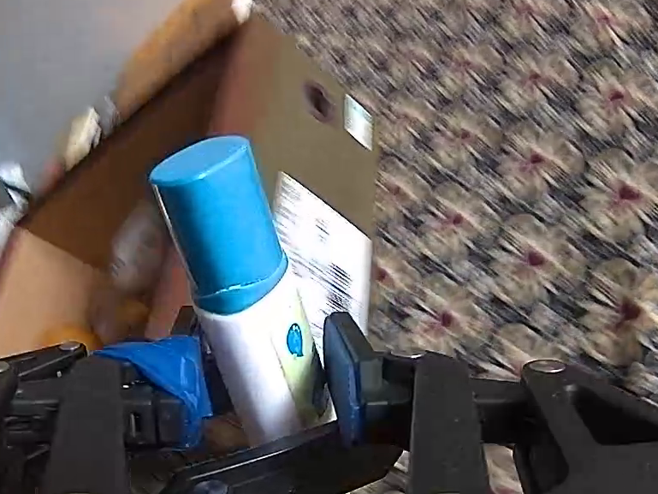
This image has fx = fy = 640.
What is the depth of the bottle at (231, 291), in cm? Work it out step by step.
Real size ≈ 1.8 cm
Edge pixels: (193, 305), (291, 272)
Apparent size = √((291 − 193)² + (305 − 272)²) = 103 px
Distance from the camera = focal length × real size / apparent size = 640 × 1.8 / 103 = 11.2 cm
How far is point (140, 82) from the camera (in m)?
0.775
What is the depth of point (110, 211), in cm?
46.6
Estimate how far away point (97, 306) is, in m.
0.520
